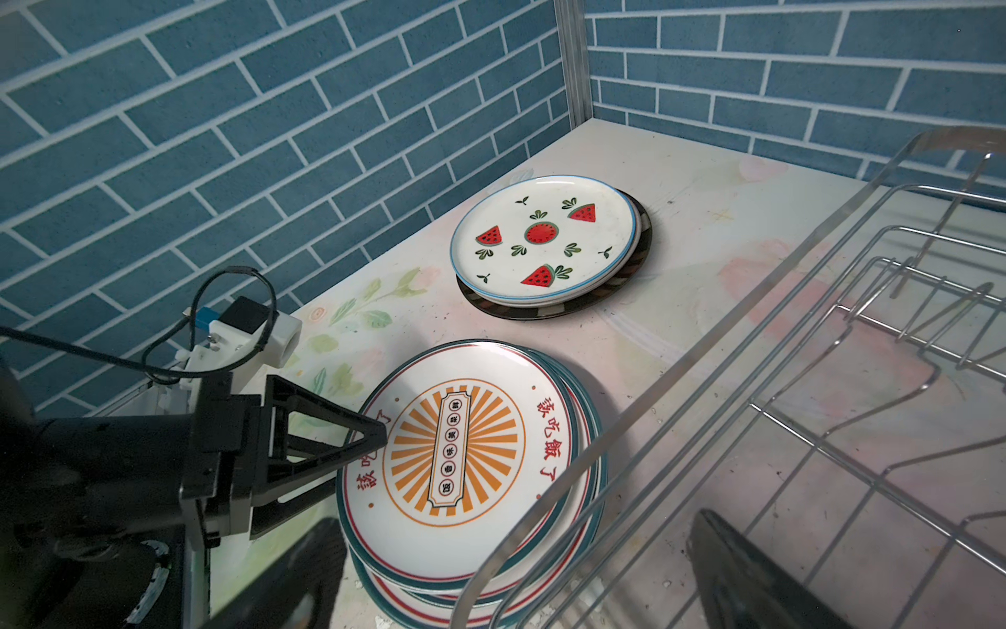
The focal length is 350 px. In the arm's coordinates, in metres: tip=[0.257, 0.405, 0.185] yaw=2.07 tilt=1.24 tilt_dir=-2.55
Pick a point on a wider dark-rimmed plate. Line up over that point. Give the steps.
Wider dark-rimmed plate: at (544, 313)
Spot straight below the gripper: (582, 621)
Error right in the picture ≈ -0.002 m
Error up in the picture ≈ 0.220 m
Picture right, in the arm's axes = (cos(yaw), sin(yaw)) = (cos(2.07), sin(2.07)) = (-0.479, 0.878)
Picture up, in the arm's axes = (-sin(yaw), cos(yaw)) = (-0.878, -0.479)
Move = error right × picture right + error up × picture up = -0.002 × (-0.479, 0.878) + 0.220 × (-0.878, -0.479) = (-0.192, -0.107) m
New position = tip + move = (0.257, 0.405) + (-0.192, -0.107) = (0.065, 0.298) m
Distance to move = √((-0.192)² + (-0.107)²) = 0.220 m
Lined up to begin with (within 0.02 m)? 0.220 ≥ 0.02, so no
